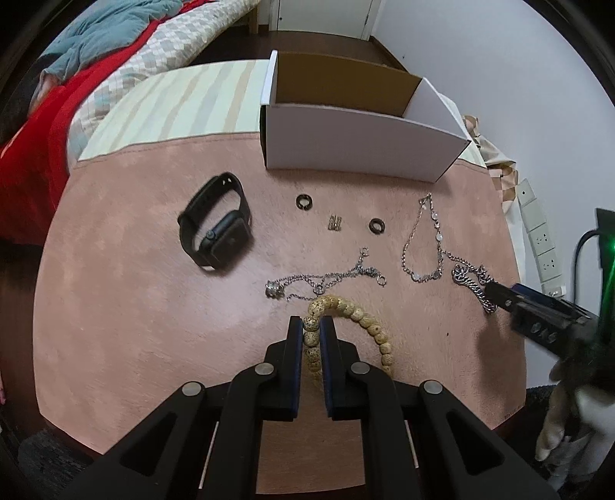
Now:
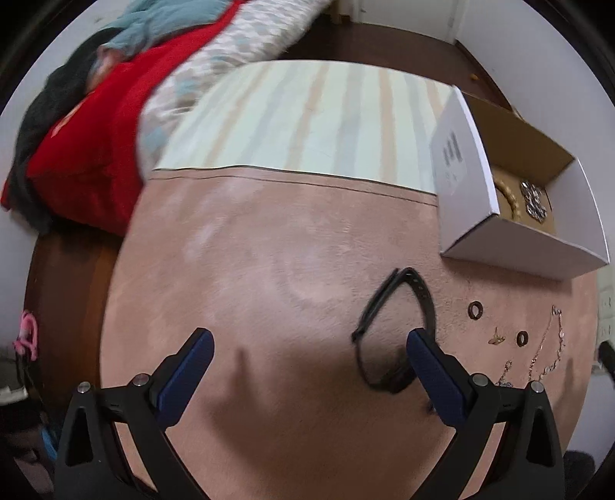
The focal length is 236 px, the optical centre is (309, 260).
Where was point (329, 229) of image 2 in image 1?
[179, 168]
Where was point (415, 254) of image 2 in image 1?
[241, 170]
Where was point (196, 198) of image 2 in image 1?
[101, 172]
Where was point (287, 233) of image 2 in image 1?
[152, 177]
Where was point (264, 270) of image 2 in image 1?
[135, 203]
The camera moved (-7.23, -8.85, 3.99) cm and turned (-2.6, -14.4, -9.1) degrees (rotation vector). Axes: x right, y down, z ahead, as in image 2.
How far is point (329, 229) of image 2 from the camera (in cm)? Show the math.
Same point in image 1: (179, 168)
Lens distortion: too large to triangulate
Depth by eye ~ 16.6 cm
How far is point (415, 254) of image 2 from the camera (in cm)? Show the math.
Same point in image 1: (241, 170)
Lens distortion: too large to triangulate
Depth by eye ~ 15.6 cm
